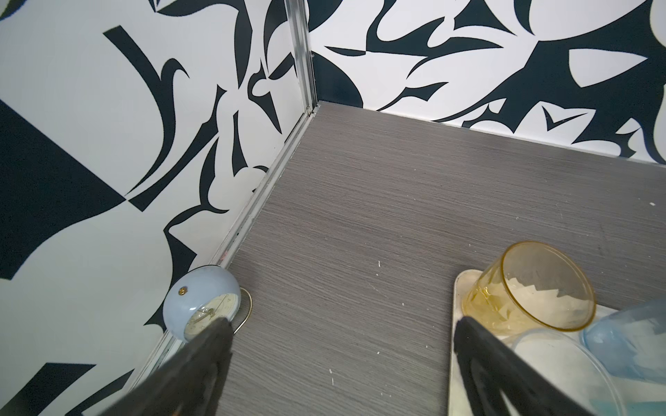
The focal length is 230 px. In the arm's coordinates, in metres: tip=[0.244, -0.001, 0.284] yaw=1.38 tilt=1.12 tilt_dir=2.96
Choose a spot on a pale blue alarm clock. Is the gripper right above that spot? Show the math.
Pale blue alarm clock: pixel (202, 298)
Where the gripper would land: (340, 371)
Gap right in the picture: about -0.166 m
Gap up in the picture: about 0.065 m
Picture right, in the arm's axes = (cos(yaw), sin(yaw)) = (cos(1.38), sin(1.38)) = (0.190, 0.982)
Picture up, in the arm's axes = (-sin(yaw), cos(yaw)) = (-0.982, 0.190)
Move = gap right * picture right + gap up * picture up = -0.166 * (0.190, 0.982) + 0.065 * (-0.982, 0.190) = (-0.095, -0.151) m
Target = tip + move = (0.244, -0.001) + (-0.095, -0.151) = (0.149, -0.152) m
Distance to move = sqrt((-0.095)^2 + (-0.151)^2) = 0.178 m
Lined up (within 0.02 m)? 0.178 >= 0.02, so no
